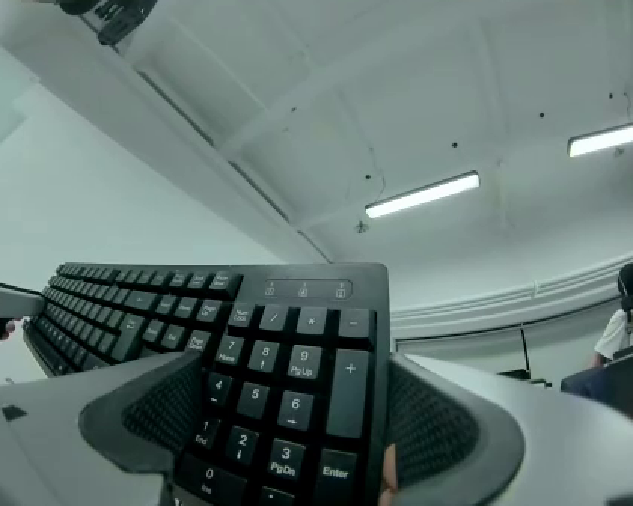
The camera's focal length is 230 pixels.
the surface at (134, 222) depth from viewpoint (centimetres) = 140
